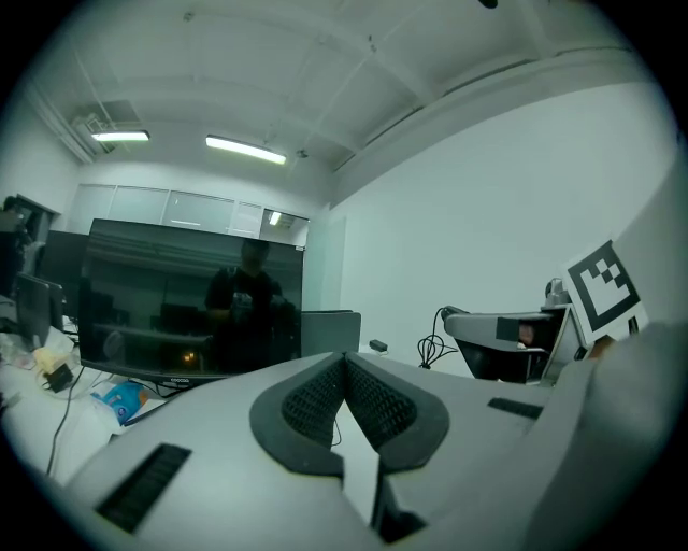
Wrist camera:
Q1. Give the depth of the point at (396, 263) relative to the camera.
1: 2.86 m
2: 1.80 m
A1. 2

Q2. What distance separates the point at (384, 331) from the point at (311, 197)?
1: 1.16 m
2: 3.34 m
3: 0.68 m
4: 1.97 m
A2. 2

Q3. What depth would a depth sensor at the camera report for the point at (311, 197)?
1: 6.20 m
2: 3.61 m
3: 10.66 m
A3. 2

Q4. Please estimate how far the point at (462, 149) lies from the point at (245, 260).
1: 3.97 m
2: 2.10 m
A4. 2

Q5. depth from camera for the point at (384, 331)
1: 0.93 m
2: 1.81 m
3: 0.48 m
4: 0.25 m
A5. 2

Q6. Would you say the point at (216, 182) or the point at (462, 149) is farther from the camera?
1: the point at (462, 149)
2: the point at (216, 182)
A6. 2

